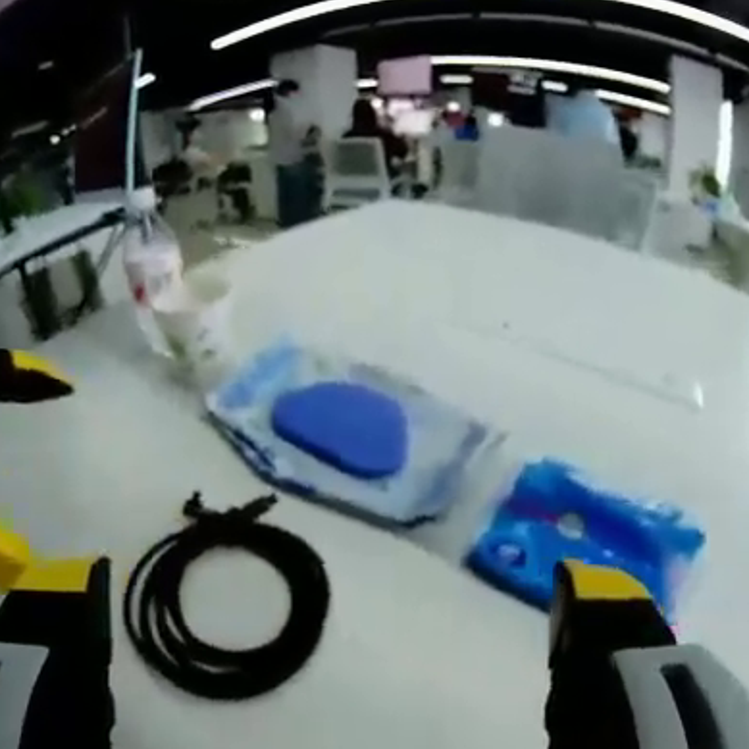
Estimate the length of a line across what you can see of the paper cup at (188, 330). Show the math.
Actual size: about 6.0 cm
Endpoints: (162, 330), (230, 330)
Apparent size = 230 - 162 = 68 px
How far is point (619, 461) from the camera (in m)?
0.249
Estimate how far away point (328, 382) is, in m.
0.337
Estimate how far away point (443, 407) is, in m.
0.301
